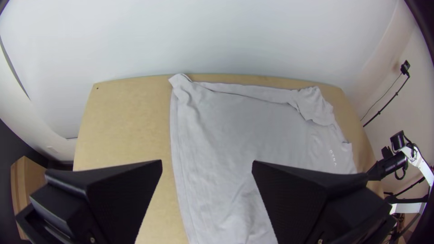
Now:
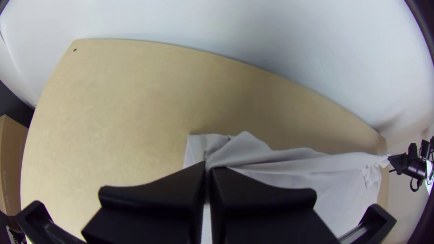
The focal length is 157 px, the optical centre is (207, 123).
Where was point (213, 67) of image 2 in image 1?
[165, 81]
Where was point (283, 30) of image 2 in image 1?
[190, 53]
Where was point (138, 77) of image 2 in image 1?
[135, 92]
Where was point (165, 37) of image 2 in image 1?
[142, 74]
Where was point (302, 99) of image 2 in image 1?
[216, 81]
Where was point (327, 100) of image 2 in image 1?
[240, 76]
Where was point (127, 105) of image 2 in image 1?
[133, 103]
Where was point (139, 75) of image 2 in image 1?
[135, 91]
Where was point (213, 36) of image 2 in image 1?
[162, 68]
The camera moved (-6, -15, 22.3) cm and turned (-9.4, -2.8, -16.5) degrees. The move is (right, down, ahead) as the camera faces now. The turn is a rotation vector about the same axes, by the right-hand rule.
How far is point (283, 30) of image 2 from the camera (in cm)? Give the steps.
In image 1: (190, 53)
Lens distortion: too large to triangulate
Depth by eye ≈ 16.2 cm
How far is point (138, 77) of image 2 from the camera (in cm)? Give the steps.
In image 1: (135, 92)
Lens distortion: too large to triangulate
Depth by eye ≈ 17.1 cm
